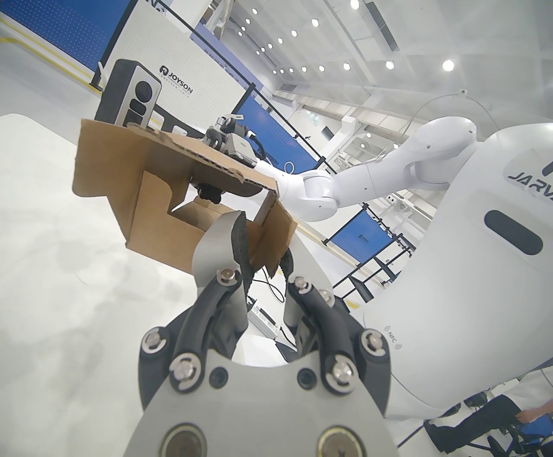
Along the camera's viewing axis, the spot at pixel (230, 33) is 5.39 metres out.
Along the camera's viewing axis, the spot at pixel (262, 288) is 1.72 metres out.
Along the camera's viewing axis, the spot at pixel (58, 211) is 0.33 metres out.
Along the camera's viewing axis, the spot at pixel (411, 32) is 2.91 metres out.
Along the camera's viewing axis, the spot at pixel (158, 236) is 0.13 metres out.
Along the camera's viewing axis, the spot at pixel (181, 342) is 0.06 metres out.
